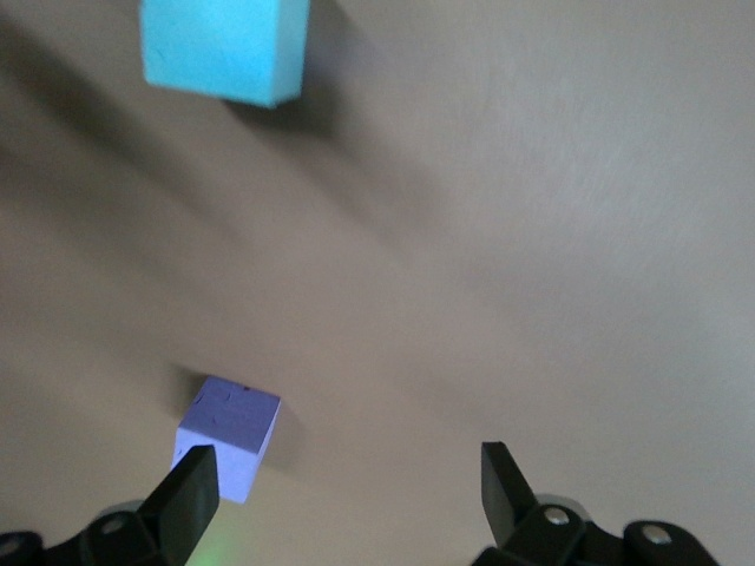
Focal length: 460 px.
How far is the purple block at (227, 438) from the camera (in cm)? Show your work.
Physical size ≈ 6.2 cm
Edges: (181, 421), (264, 452)
Size in pixels = sqrt((264 - 181)^2 + (452 - 421)^2) = 89 px
Depth = focal length * physical size / size in pixels = 460 * 6.2 / 89 = 32.0 cm
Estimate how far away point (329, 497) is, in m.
0.420
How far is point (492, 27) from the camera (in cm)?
23.4
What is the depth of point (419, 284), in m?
0.309
